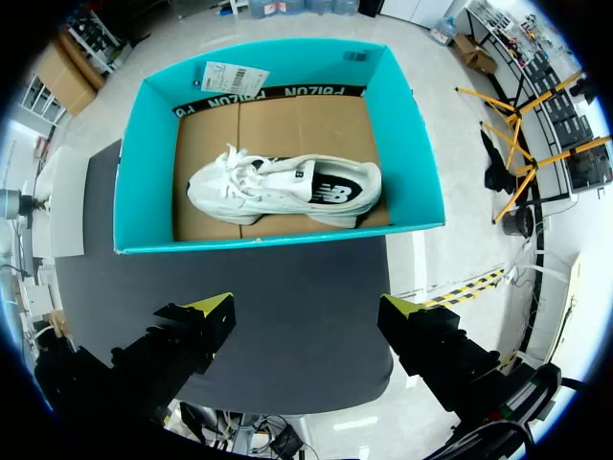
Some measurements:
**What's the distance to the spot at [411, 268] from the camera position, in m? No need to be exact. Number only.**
1.12

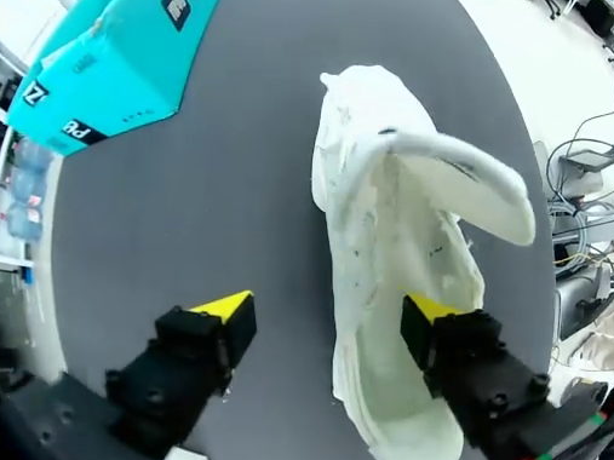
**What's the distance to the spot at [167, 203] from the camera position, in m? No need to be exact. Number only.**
0.23

